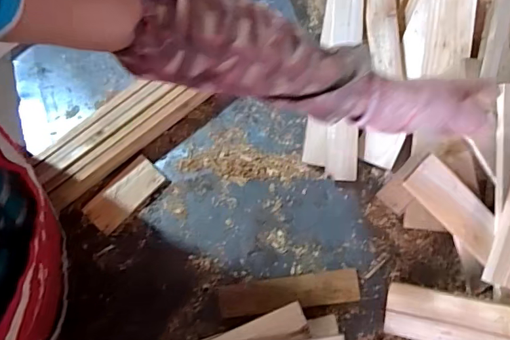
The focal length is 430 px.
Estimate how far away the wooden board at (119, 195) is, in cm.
70.6
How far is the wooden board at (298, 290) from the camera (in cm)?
67.3
